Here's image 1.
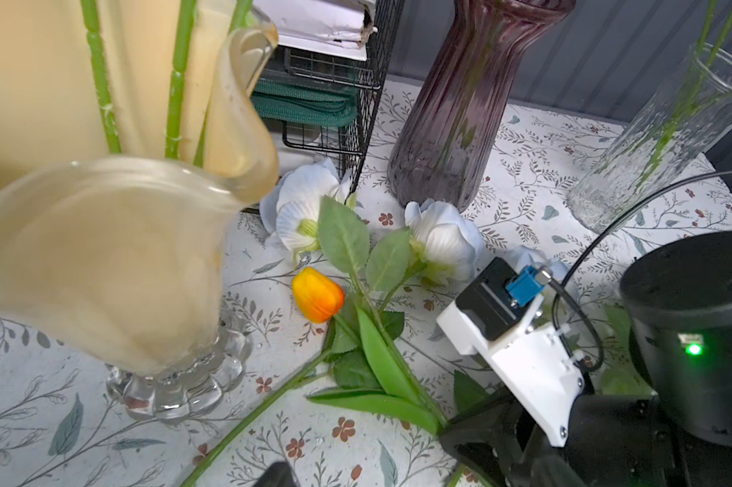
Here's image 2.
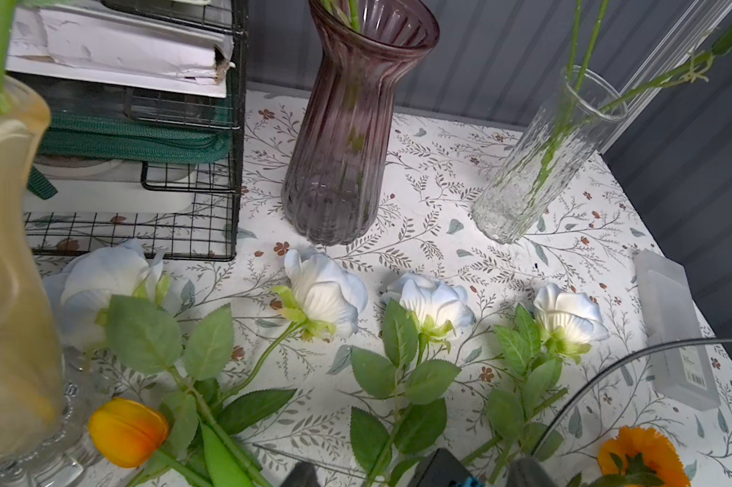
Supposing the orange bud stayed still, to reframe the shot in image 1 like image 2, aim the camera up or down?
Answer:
up
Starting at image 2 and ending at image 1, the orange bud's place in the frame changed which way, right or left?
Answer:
right
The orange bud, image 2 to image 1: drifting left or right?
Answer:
right
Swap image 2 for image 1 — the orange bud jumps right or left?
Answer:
right
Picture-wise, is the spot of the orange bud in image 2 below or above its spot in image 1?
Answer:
below
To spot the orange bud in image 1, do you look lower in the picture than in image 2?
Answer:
no
